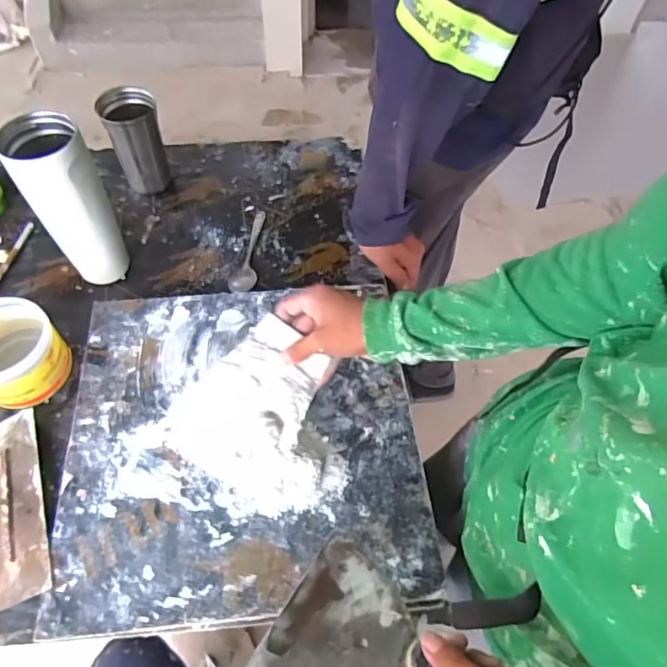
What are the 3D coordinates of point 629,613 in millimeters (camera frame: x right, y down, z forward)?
(166, 158, 282)

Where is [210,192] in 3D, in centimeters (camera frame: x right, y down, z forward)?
(-20.7, -23.5, 84.6)

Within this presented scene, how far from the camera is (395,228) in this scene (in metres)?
0.766

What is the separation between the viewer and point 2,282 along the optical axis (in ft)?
2.391

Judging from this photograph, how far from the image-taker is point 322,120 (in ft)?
7.391

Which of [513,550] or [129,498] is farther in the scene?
[129,498]

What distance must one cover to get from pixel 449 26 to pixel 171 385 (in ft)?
1.638

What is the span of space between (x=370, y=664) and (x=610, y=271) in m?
0.343

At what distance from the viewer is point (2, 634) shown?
0.482 m

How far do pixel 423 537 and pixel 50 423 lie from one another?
0.466 metres

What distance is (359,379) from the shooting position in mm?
638

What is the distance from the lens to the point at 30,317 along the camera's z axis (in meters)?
0.635

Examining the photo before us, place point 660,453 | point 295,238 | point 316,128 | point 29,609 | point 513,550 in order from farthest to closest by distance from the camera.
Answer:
point 316,128, point 295,238, point 29,609, point 513,550, point 660,453

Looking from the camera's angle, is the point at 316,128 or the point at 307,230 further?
the point at 316,128

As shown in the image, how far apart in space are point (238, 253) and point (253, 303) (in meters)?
0.114

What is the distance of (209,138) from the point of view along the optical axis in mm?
2317

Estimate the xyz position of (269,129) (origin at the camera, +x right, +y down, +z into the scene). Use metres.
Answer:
(-0.292, -0.919, 2.302)

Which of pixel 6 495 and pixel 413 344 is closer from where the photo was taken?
pixel 413 344

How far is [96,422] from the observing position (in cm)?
59.3

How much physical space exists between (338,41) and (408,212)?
2243 mm

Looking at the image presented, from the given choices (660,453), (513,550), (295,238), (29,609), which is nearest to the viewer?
(660,453)

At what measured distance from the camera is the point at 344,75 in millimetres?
2419

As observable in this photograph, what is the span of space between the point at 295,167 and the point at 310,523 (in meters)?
0.613
